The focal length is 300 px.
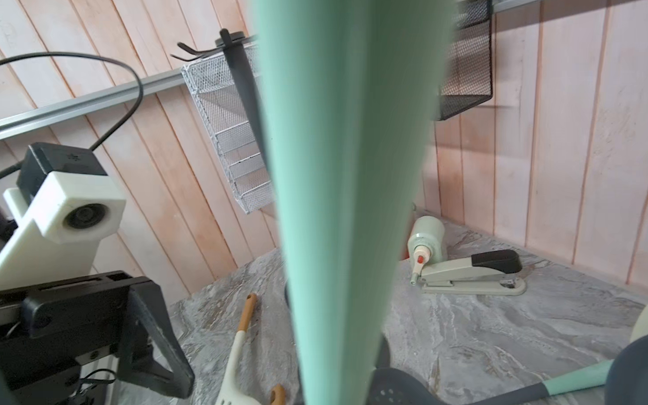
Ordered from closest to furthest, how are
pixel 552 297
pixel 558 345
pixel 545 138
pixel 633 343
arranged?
pixel 633 343 < pixel 558 345 < pixel 552 297 < pixel 545 138

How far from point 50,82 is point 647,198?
39.86 inches

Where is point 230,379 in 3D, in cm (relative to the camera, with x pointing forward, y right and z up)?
(41.2, -13.2, -23.3)

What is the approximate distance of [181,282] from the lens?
79.7 centimetres

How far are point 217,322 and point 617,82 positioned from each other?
73.3 centimetres

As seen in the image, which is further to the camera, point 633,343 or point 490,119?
point 490,119

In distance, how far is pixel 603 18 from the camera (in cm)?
36.6

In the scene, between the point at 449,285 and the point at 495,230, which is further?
the point at 495,230

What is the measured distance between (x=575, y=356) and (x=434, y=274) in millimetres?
198

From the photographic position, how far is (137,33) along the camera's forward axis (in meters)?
0.658

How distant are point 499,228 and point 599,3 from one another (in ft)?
1.167

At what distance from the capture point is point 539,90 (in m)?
0.452

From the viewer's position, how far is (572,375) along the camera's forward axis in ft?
1.038

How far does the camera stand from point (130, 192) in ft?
2.323

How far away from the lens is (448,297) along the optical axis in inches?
18.74

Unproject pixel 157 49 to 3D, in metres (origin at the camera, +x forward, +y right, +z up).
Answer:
(0.678, -0.359, 0.307)

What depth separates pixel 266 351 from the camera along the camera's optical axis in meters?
0.499

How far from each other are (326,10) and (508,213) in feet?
2.101

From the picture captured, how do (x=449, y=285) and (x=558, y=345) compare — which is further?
(x=449, y=285)

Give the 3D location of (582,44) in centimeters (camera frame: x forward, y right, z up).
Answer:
(39.0, 34.0, 19.2)

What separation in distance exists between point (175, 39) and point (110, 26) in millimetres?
116

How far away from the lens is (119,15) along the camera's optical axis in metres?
0.641

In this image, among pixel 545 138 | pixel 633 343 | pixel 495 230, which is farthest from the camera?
pixel 495 230
